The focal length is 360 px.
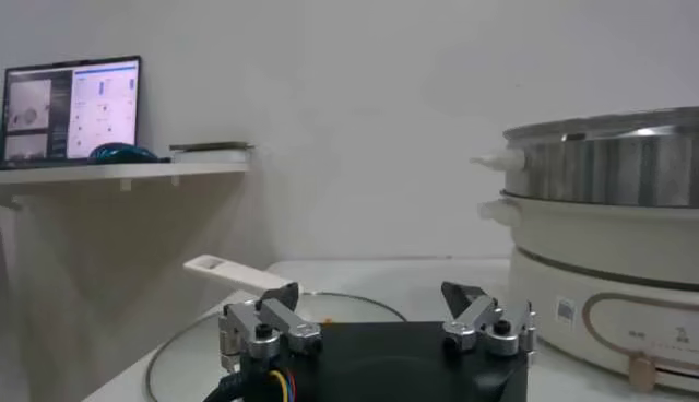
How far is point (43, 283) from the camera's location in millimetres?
996

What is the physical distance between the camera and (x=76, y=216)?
94.3cm

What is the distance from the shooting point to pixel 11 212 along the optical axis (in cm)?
98.4

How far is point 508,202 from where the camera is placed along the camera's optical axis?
0.403 meters

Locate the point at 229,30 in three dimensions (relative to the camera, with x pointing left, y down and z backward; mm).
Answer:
(274, -386, -791)

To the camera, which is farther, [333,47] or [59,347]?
[59,347]

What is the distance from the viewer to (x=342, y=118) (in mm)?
754

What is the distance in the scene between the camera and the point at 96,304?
961mm

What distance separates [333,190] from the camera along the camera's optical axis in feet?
2.547

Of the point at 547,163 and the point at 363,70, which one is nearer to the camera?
the point at 547,163

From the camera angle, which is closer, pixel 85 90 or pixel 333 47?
pixel 333 47

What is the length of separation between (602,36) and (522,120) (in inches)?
7.56

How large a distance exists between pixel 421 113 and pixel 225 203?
0.487 m

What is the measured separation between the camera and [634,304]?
0.935ft

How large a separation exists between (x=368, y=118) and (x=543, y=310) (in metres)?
0.503

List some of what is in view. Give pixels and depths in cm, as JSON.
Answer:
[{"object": "lid", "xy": [209, 340], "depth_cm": 43.8}, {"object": "laptop", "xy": [72, 110], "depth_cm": 91.7}, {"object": "steamer", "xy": [612, 231], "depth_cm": 29.4}]

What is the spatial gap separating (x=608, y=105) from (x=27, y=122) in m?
1.373

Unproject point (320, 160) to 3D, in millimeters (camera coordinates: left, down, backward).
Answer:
(71, -95, -775)
